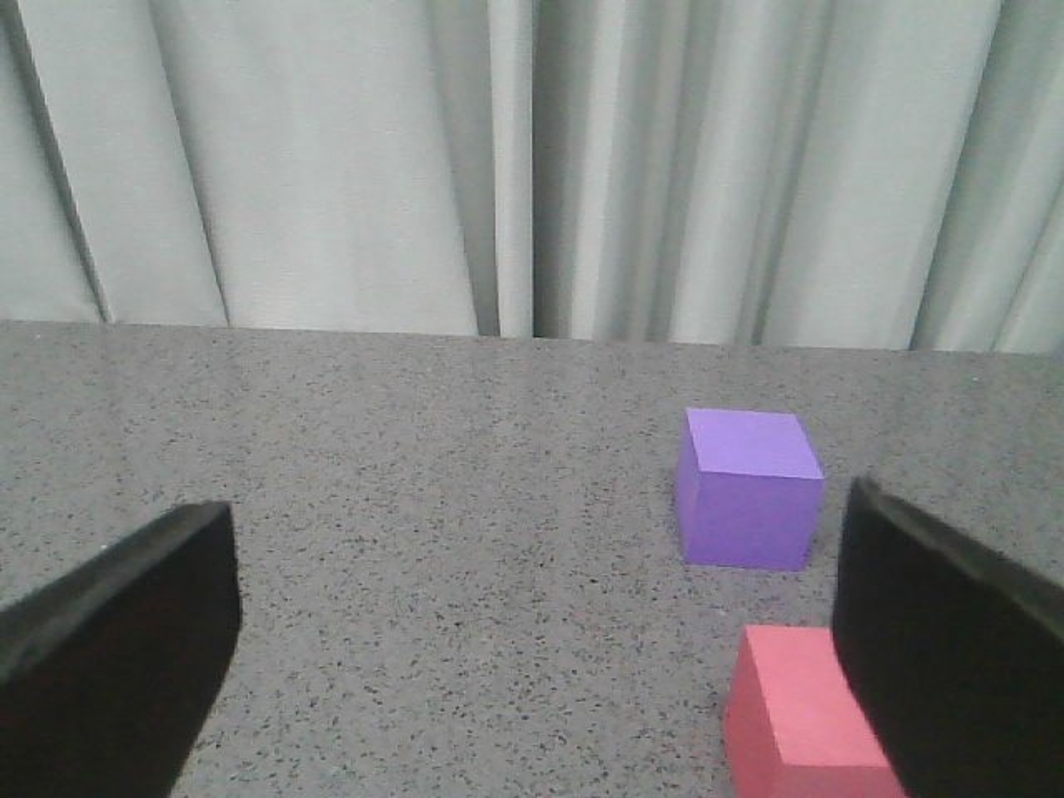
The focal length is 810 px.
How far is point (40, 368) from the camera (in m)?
0.574
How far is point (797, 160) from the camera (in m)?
0.627
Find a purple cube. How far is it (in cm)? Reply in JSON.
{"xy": [748, 469], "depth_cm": 40.1}
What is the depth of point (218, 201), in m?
0.608
